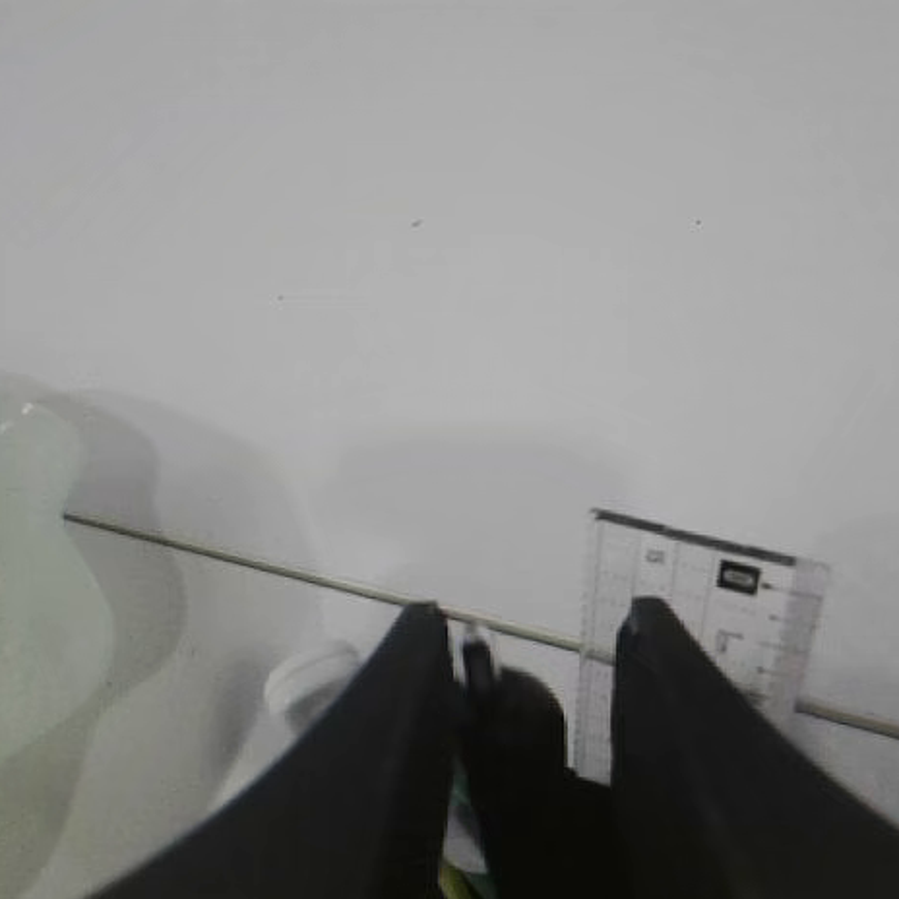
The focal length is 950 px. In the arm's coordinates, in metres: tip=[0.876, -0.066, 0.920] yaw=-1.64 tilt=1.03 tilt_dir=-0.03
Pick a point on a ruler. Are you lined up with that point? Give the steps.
Ruler: pixel (746, 601)
Where the gripper would land, going straight down: (535, 683)
Gap right in the image: about 0.027 m
Gap up in the image: about 0.001 m
Image right, in the arm's axes = (cos(yaw), sin(yaw)) = (cos(-1.64), sin(-1.64)) = (-0.069, -0.998)
Image up, in the arm's axes = (-sin(yaw), cos(yaw)) = (0.998, -0.069)
Move = gap right * image right + gap up * image up = 0.027 * (-0.069, -0.998) + 0.001 * (0.998, -0.069) = (-0.001, -0.027) m
Goal = tip + move = (0.876, -0.066) + (-0.001, -0.027) = (0.875, -0.093) m
Distance to move = sqrt((-0.001)^2 + (-0.027)^2) = 0.027 m
Lined up (within 0.02 m)? 0.027 >= 0.02, so no
